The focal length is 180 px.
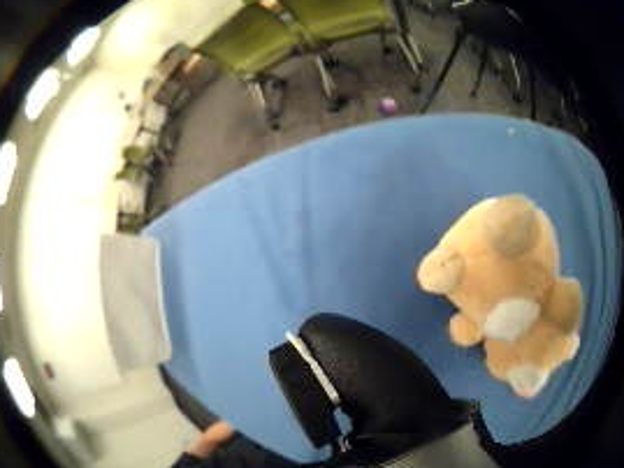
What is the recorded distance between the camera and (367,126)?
166mm

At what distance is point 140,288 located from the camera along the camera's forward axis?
0.942 ft

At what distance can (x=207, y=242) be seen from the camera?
261 mm

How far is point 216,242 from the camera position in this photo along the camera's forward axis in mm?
251

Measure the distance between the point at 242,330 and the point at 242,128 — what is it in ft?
5.25

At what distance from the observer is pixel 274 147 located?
1.15 metres

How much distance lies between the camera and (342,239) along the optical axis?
6.70 inches

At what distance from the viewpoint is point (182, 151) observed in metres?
1.76

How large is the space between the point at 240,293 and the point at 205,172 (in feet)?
5.53

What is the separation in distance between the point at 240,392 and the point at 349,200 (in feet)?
1.10

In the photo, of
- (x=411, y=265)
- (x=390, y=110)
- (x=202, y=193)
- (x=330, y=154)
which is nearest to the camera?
(x=411, y=265)

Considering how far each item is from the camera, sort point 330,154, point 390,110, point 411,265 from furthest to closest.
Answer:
1. point 390,110
2. point 330,154
3. point 411,265

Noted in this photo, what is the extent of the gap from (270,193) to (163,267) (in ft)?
1.20

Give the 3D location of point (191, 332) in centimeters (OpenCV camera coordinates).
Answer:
(-23.5, 20.3, 27.9)

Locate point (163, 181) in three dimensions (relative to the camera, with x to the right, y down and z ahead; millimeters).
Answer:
(-2022, -754, 1902)

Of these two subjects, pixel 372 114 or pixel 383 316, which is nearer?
pixel 383 316

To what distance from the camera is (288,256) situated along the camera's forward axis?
19.3 cm

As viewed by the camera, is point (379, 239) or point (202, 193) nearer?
point (379, 239)

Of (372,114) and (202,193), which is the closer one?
(202,193)

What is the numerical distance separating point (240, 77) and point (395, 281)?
135.7 centimetres

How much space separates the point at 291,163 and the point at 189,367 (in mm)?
477

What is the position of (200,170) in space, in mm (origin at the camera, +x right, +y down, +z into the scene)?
(-1088, -656, 1515)

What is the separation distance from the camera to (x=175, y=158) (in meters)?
1.82
